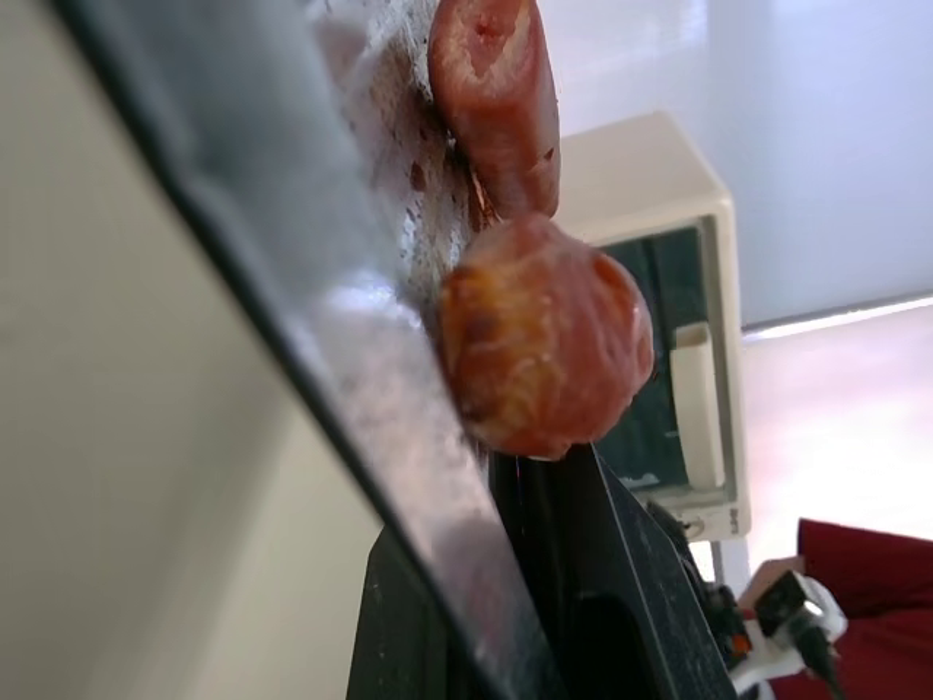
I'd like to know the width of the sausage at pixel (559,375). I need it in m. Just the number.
0.024
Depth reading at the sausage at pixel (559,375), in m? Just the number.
0.059
